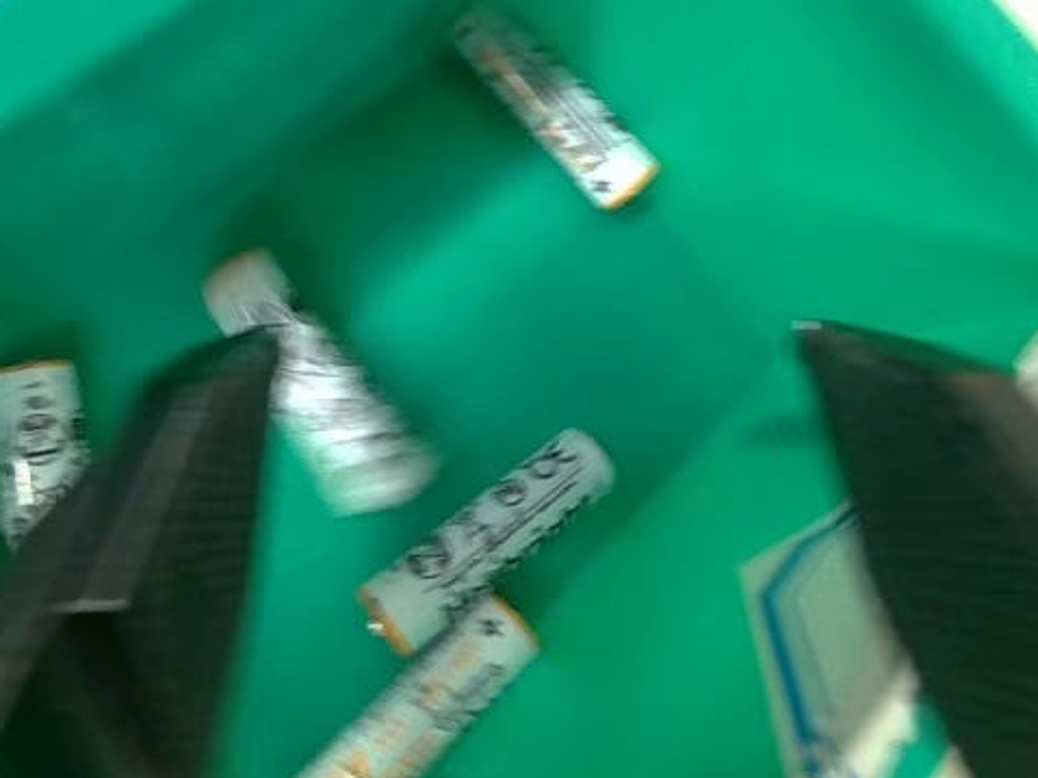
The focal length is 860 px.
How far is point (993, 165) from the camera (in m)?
0.116
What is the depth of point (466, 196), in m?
0.180
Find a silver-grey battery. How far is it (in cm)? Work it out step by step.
Position in the image: (399, 740)
Edges: (383, 692), (440, 752)
Size in the image = sqrt((440 - 383)**2 + (752 - 692)**2) = 83 px
Actual size ~ 1.4 cm
Distance from the camera = focal length * actual size / size in the image = 860 * 1.4 / 83 = 14.5 cm
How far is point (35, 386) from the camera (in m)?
0.143
